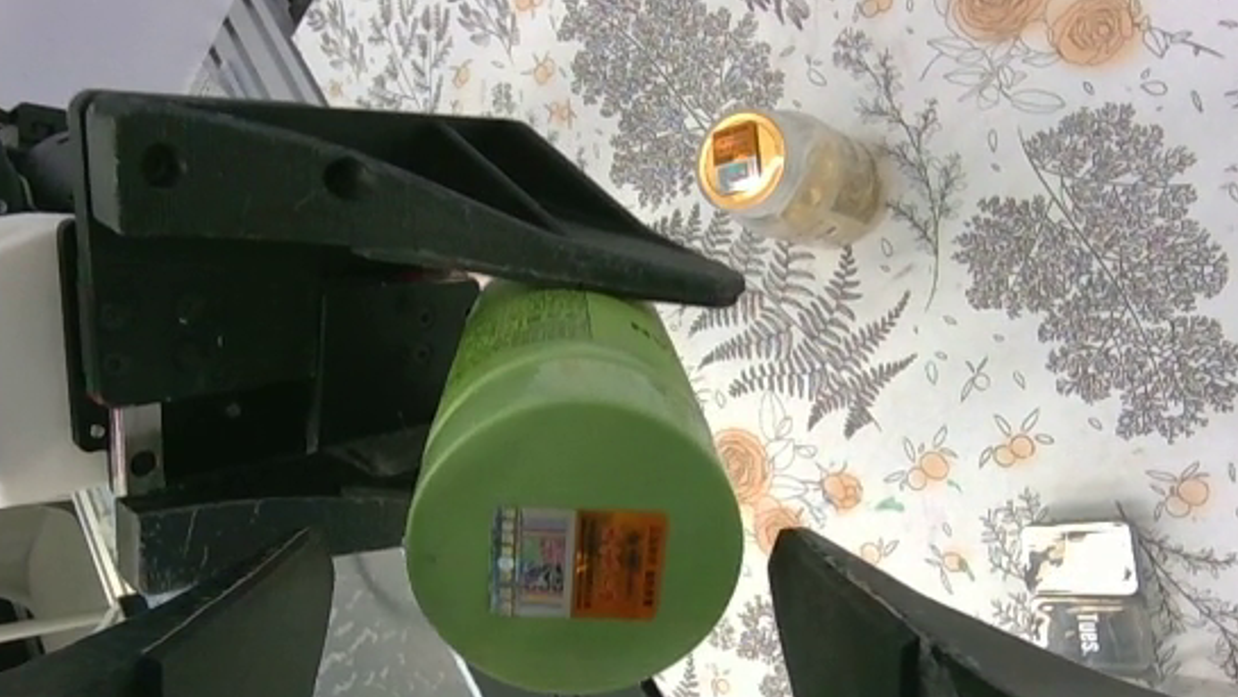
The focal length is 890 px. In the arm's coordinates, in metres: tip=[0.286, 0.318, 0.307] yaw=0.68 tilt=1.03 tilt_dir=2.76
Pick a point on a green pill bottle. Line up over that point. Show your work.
Green pill bottle: at (575, 534)
Spot straight below the gripper: (545, 552)
Error right in the image ≈ 0.018 m
Error up in the image ≈ 0.006 m
Image right, in the arm's axes = (cos(yaw), sin(yaw)) = (cos(0.68), sin(0.68)) = (0.778, 0.629)
Image up, in the arm's axes = (-sin(yaw), cos(yaw)) = (-0.629, 0.778)
Move = error right * image right + error up * image up = 0.018 * (0.778, 0.629) + 0.006 * (-0.629, 0.778) = (0.010, 0.016) m
Goal = tip + move = (0.286, 0.318) + (0.010, 0.016) = (0.296, 0.334) m
Distance to move = sqrt(0.010^2 + 0.016^2) = 0.019 m
Lined up to begin with (within 0.02 m)? 0.019 < 0.02, so yes
